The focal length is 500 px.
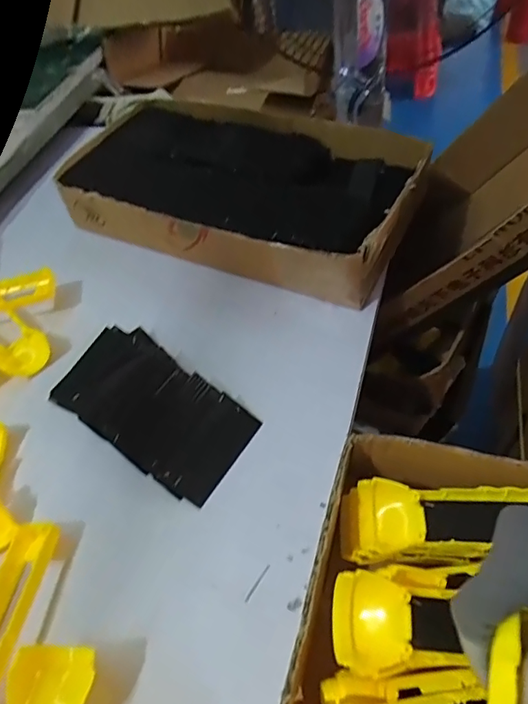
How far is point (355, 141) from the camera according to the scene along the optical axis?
61.7 centimetres

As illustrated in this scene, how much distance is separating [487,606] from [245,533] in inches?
7.92

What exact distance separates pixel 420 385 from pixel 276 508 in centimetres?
31.1

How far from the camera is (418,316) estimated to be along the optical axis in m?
0.588

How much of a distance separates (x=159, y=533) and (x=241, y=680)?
0.120 meters

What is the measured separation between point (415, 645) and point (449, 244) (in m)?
0.511

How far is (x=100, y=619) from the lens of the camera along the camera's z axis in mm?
363

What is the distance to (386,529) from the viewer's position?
14.73 inches

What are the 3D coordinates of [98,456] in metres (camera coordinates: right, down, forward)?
(-0.146, 0.093, 0.446)

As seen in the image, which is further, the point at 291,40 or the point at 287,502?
the point at 291,40

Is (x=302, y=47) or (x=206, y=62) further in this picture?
(x=206, y=62)

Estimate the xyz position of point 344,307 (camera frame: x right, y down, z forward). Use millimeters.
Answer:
(83, -46, 520)

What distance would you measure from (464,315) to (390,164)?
0.268 m

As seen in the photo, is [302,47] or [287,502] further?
[302,47]

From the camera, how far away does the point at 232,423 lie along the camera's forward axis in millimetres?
446

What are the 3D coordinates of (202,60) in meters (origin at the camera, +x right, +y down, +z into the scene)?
(-0.117, -0.551, 0.953)

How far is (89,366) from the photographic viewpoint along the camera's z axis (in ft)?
1.636

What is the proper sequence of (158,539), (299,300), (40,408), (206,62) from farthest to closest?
(206,62) → (299,300) → (40,408) → (158,539)

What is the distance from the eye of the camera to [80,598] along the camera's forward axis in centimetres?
37.3

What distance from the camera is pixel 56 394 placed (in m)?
0.485

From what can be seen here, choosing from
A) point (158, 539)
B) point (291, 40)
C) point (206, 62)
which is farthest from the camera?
point (206, 62)

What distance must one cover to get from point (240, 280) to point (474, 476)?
1.037 ft

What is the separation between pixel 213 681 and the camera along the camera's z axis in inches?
13.22
